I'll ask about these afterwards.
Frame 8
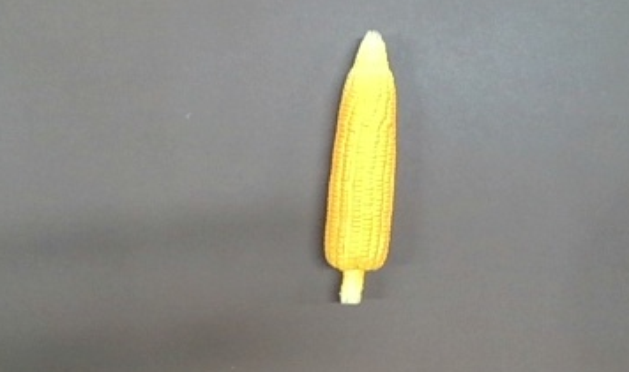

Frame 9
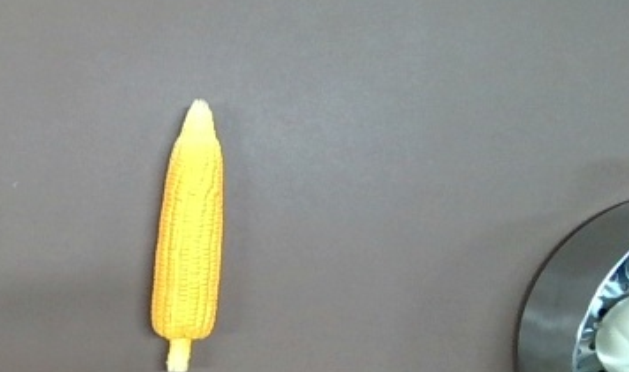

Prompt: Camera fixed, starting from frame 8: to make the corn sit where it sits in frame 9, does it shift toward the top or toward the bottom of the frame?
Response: toward the bottom

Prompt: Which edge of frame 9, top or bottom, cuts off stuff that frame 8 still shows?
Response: bottom

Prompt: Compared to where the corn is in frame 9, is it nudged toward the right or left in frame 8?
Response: right

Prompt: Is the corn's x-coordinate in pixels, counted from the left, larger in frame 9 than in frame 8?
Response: no

